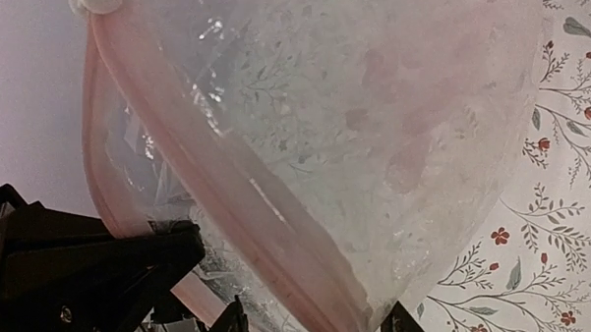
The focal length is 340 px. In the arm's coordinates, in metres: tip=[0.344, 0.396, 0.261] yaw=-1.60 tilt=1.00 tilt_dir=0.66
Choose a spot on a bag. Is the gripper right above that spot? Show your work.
Bag: pixel (399, 86)
Going straight down, the gripper lands at: (501, 247)
Error right in the image: about -0.089 m
Error up in the image: about 0.181 m
Image right, in the arm's axes = (cos(yaw), sin(yaw)) = (cos(-1.60), sin(-1.60)) = (-0.029, -1.000)
Image up, in the arm's axes = (-sin(yaw), cos(yaw)) = (1.000, -0.029)
Move = error right * image right + error up * image up = -0.089 * (-0.029, -1.000) + 0.181 * (1.000, -0.029) = (0.184, 0.084) m
Target = tip + move = (0.344, 0.396) + (0.184, 0.084) = (0.528, 0.480) m
Distance to move = sqrt(0.184^2 + 0.084^2) = 0.202 m
Lined up (within 0.02 m)? 0.202 >= 0.02, so no
